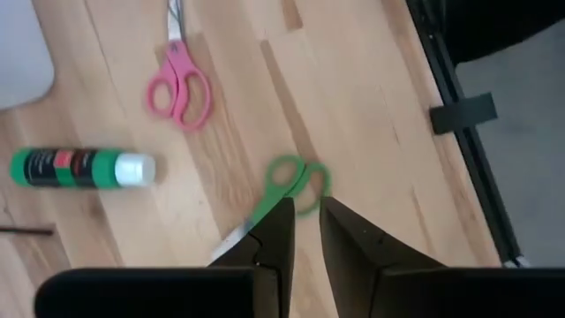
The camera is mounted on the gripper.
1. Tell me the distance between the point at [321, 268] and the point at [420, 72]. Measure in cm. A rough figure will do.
About 20 cm.
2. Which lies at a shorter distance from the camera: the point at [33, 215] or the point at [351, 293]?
The point at [351, 293].
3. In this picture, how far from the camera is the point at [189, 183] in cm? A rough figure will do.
About 25 cm.
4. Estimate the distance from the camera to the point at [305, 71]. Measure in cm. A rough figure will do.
About 26 cm.
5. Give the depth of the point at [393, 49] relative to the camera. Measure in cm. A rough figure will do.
About 26 cm.
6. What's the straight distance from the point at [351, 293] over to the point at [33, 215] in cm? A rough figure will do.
About 29 cm.
